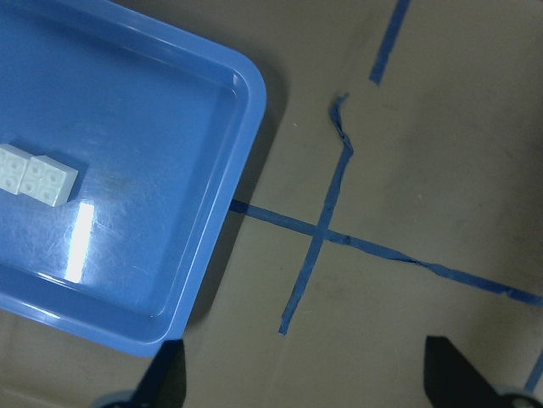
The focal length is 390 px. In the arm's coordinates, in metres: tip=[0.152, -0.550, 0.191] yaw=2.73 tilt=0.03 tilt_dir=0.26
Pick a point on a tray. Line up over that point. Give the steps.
Tray: pixel (127, 98)
Spot straight below the gripper: (292, 246)
Offset right in the image ≈ -0.137 m
Offset up in the image ≈ 0.130 m
Image right, in the arm's axes = (cos(yaw), sin(yaw)) = (cos(2.73), sin(2.73)) = (-0.916, 0.400)
Image up, in the arm's axes = (-sin(yaw), cos(yaw)) = (-0.400, -0.916)
Move = offset right × image right + offset up × image up = -0.137 × (-0.916, 0.400) + 0.130 × (-0.400, -0.916) = (0.073, -0.174) m
New position = tip + move = (0.152, -0.550) + (0.073, -0.174) = (0.225, -0.724) m
Length of the move = √(0.073² + (-0.174)²) = 0.189 m
Lined up already (within 0.02 m)? 0.189 ≥ 0.02, so no
